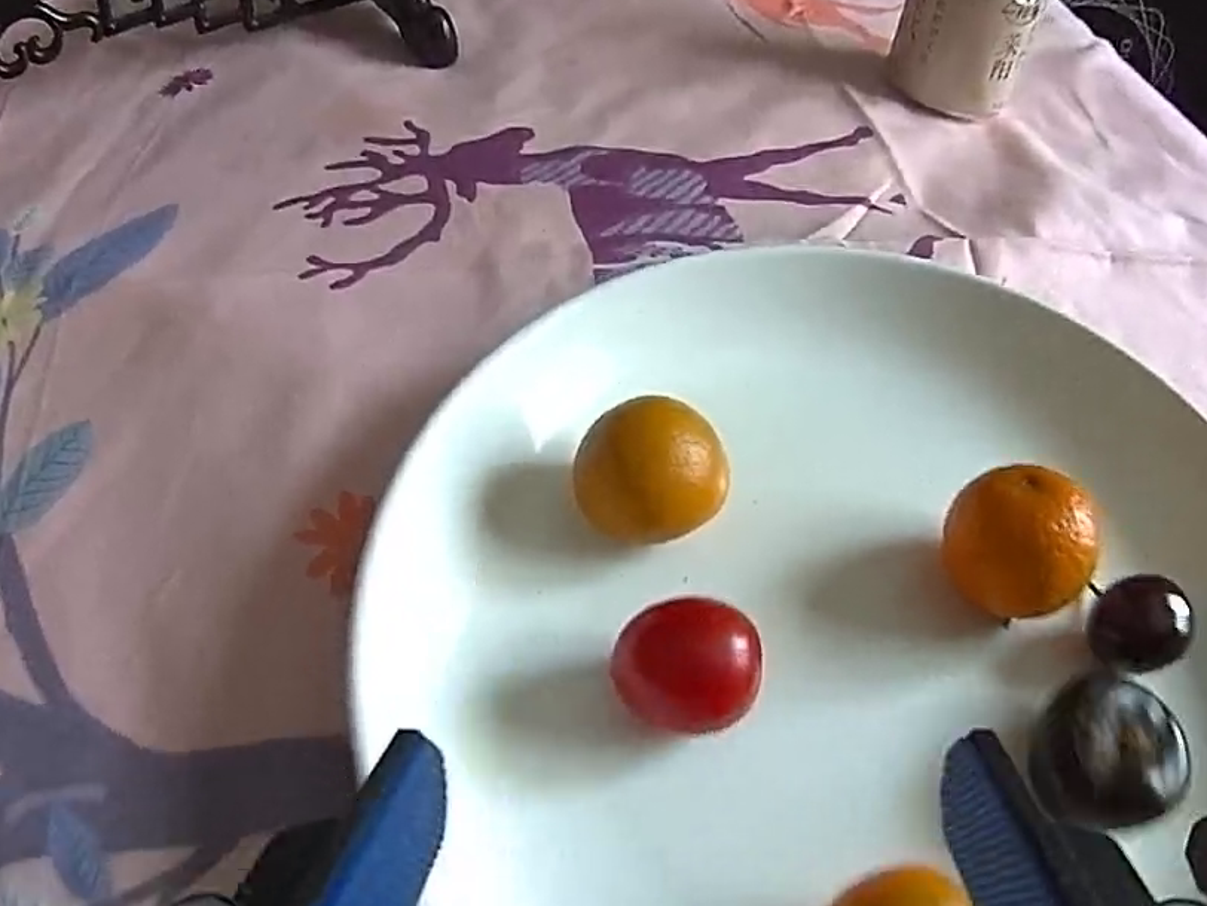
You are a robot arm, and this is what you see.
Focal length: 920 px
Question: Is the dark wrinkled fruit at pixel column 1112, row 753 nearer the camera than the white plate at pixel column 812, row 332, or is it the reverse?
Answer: Of the dark wrinkled fruit at pixel column 1112, row 753 and the white plate at pixel column 812, row 332, nearest the camera position is the dark wrinkled fruit.

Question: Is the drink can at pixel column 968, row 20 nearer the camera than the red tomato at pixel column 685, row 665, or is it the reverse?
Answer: Of the drink can at pixel column 968, row 20 and the red tomato at pixel column 685, row 665, nearest the camera position is the red tomato.

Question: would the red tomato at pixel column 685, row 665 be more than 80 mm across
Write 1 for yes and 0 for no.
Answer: 0

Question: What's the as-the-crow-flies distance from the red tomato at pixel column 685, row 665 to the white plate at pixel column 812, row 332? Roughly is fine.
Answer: The red tomato at pixel column 685, row 665 and the white plate at pixel column 812, row 332 are 0.12 m apart.

